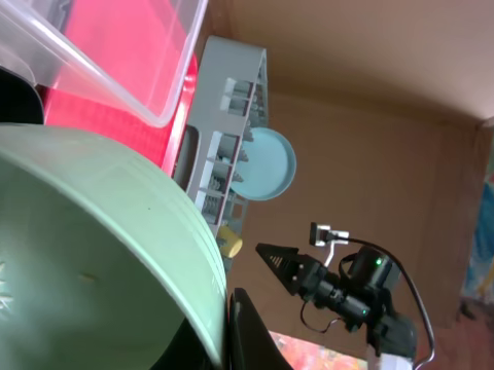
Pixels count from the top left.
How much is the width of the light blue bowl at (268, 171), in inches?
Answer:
Roughly 4.6 inches
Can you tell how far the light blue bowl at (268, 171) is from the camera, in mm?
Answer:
Roughly 839 millimeters
